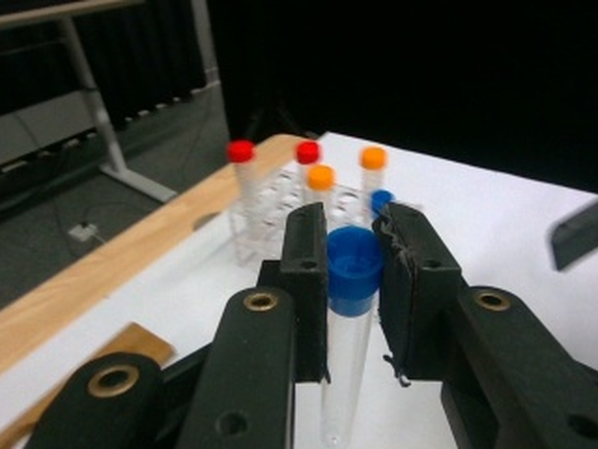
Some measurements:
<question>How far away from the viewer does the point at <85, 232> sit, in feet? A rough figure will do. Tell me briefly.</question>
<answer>5 feet or so.</answer>
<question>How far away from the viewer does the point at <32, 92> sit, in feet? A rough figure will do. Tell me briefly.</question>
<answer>6 feet or so.</answer>
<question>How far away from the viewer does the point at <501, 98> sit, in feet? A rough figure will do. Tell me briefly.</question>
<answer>3 feet or so.</answer>
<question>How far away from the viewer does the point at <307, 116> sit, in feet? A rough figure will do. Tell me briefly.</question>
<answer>5 feet or so.</answer>
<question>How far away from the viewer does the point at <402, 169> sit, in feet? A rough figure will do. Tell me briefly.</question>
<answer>2 feet or so.</answer>
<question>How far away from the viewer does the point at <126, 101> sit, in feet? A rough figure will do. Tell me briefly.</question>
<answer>7 feet or so.</answer>
